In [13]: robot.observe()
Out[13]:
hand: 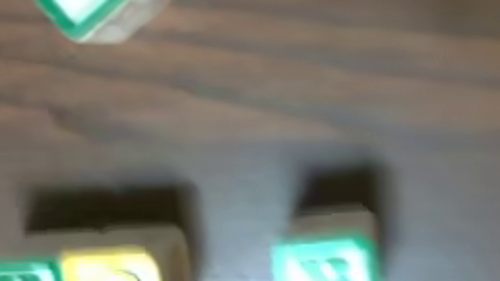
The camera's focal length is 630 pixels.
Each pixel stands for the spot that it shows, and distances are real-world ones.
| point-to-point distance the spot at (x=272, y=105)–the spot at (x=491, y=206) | 3in |
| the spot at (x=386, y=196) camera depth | 8in |
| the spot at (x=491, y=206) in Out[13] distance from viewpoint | 8in |
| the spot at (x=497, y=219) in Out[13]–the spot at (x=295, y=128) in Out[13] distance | 3in |
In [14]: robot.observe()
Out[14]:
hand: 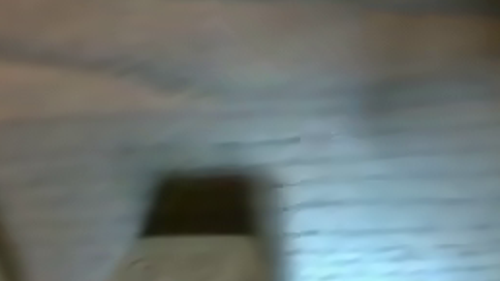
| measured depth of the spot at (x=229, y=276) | 5in |
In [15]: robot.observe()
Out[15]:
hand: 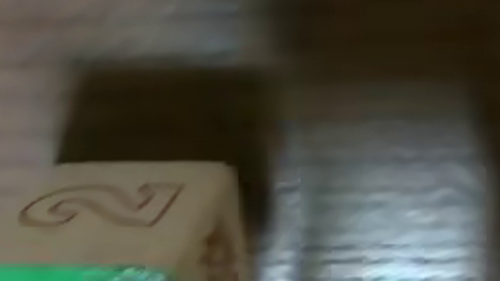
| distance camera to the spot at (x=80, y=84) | 4in |
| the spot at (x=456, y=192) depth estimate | 4in |
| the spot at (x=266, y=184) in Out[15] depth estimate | 4in |
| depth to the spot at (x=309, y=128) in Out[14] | 5in |
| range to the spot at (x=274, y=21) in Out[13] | 8in |
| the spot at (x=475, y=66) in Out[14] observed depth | 5in |
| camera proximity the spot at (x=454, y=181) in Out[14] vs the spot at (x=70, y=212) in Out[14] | The spot at (x=454, y=181) in Out[14] |
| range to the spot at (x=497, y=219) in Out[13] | 8in |
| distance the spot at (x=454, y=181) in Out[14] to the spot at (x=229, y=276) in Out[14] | 2in |
